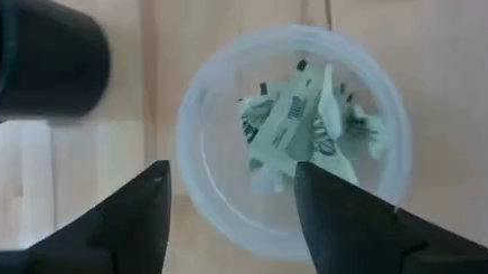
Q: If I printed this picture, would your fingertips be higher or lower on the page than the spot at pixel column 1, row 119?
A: Lower.
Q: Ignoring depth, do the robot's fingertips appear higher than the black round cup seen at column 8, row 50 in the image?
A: No.
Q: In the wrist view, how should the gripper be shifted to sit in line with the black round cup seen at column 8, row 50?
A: Left 11.5 cm and up 2.1 cm.
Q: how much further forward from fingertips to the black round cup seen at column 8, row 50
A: 9.9 cm.
